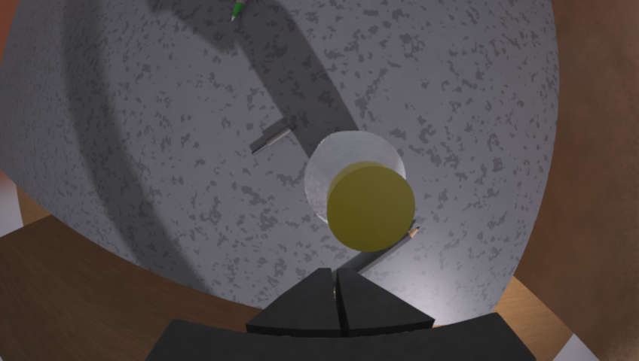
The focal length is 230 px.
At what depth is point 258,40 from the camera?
0.19m

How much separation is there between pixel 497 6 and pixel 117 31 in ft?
1.62

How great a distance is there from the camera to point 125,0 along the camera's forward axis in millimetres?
177

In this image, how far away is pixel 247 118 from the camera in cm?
21.0

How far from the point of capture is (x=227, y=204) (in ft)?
0.75

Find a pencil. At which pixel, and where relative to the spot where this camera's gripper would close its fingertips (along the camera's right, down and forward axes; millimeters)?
(383,253), offset (59, 25, 117)

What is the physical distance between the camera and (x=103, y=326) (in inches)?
13.15

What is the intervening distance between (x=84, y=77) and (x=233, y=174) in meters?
0.30

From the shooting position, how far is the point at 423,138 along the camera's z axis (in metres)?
0.21

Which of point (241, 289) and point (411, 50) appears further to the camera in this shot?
point (241, 289)

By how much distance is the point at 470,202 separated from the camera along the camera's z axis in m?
0.22

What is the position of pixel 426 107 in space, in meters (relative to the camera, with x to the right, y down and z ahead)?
(0.103, -0.070, 0.203)

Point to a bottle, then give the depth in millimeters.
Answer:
(361, 191), 73 millimeters

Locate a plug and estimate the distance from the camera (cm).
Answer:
(276,138), 20.6 cm

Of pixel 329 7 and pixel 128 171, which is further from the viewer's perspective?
pixel 128 171

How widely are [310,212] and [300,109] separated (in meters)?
0.10

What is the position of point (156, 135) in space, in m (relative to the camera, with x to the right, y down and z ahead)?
(-0.183, -0.050, 0.216)

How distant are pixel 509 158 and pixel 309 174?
244 millimetres

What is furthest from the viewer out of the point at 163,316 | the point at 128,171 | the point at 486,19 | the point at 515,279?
the point at 515,279

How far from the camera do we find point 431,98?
0.658 ft
